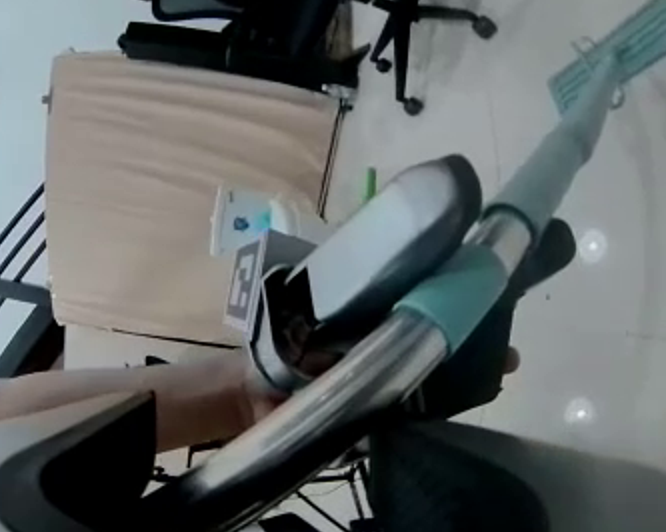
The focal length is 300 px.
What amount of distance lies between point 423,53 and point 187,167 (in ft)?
4.190

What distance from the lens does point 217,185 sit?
1.579m

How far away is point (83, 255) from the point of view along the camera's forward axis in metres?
1.427

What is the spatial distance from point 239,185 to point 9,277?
1.950m

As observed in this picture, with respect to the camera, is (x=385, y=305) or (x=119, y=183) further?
(x=119, y=183)

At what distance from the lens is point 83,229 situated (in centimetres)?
137.7

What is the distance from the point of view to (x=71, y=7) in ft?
4.675

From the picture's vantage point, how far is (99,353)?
5.431 ft

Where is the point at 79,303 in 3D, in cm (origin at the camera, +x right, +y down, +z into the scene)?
(-162.8, 26.0, 151.8)

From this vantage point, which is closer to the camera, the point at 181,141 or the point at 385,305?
the point at 385,305

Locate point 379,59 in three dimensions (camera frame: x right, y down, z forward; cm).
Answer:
(24.4, -92.7, 123.0)

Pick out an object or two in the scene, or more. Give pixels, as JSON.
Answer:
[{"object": "bare metal handle", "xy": [319, 393]}]

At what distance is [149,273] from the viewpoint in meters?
1.613

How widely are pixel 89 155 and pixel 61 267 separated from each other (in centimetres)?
74.8

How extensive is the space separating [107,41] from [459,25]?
98.79 inches

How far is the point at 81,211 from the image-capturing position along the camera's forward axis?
1341mm

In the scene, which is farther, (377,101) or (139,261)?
(139,261)

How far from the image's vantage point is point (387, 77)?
4.166 ft
